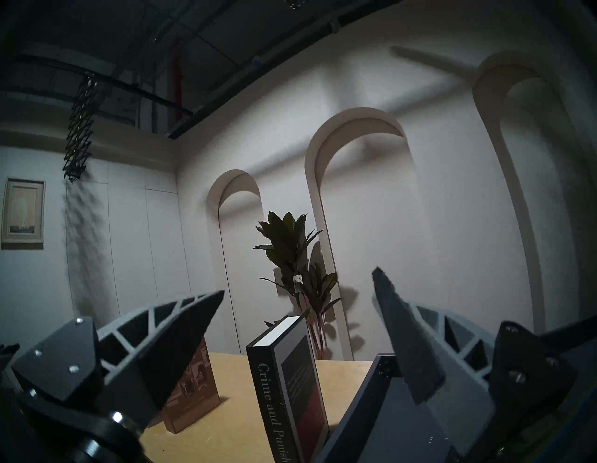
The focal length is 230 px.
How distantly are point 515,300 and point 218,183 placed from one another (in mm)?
2713

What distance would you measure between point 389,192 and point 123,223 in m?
2.47

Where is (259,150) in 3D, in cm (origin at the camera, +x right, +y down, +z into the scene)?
(-34.4, -77.9, 211.5)

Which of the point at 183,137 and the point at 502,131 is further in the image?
the point at 183,137

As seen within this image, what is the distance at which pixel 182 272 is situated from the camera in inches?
99.66

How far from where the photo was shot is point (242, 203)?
2.45 metres

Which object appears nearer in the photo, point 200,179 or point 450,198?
point 450,198

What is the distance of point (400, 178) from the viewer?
5.427ft

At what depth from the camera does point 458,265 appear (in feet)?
4.24

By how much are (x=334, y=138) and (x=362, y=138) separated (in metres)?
0.24

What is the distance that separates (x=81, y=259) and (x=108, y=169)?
3.061 ft

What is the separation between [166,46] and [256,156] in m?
2.88

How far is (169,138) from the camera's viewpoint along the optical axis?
9.001 feet

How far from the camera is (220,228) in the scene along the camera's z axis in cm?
261.0

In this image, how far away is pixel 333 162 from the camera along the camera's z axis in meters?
1.94

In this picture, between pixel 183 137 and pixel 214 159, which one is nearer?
pixel 214 159

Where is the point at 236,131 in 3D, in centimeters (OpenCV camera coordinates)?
(-60.8, -104.1, 227.2)

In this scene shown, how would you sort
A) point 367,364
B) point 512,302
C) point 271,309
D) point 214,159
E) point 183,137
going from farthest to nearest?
point 183,137 > point 214,159 > point 271,309 > point 512,302 > point 367,364

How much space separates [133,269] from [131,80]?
135.95 inches

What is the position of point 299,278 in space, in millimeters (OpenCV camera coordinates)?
(27, 348, 1707)

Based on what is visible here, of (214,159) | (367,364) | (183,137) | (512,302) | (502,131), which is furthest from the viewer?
(183,137)

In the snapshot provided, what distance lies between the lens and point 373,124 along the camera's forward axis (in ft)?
5.79

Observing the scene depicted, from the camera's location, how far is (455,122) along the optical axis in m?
1.30
